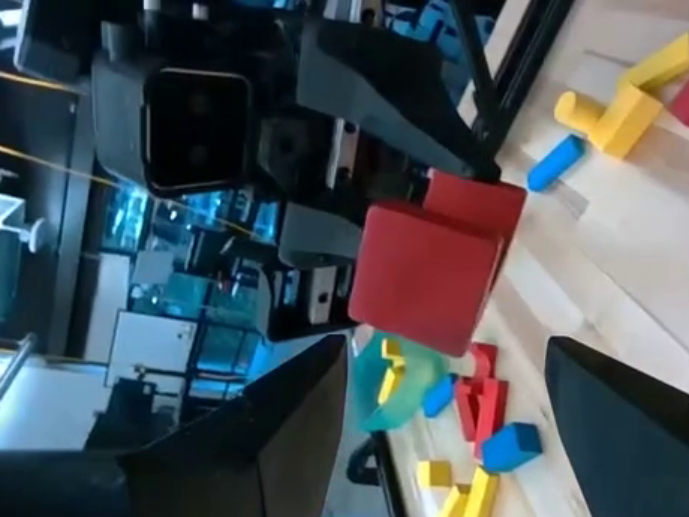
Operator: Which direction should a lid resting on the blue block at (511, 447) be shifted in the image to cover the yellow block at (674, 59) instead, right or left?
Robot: Right.
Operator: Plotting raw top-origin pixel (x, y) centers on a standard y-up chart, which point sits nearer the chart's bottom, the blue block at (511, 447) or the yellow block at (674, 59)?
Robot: The yellow block.
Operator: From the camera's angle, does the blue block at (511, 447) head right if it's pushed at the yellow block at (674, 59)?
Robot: Yes.
